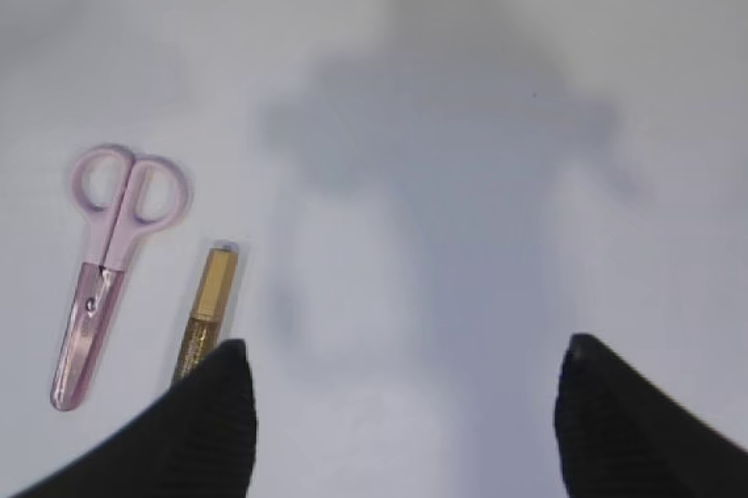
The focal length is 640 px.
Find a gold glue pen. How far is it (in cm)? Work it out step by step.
Location: (203, 329)
Edge pixels: (192, 310), (222, 319)
Span in the image = sqrt((222 - 192)**2 + (319 - 310)**2) = 31 px
True span ~ 1.4 cm
Depth = focal length * true span / span in the image = 640 * 1.4 / 31 = 28.9 cm
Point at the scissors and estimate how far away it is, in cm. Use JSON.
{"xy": [118, 225], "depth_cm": 30.0}
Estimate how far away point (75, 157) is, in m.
0.304
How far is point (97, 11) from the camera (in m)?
0.306
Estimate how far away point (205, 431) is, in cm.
9.3
